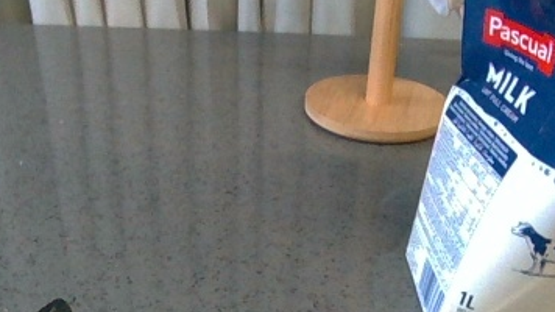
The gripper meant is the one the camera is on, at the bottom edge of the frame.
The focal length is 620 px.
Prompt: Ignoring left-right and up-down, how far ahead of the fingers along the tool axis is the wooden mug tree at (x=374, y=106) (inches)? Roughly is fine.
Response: about 16 inches

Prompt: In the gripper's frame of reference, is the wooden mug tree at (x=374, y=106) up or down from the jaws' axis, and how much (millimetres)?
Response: down 138 millimetres

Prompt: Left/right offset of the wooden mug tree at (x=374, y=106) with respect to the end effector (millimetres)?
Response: right 79 millimetres

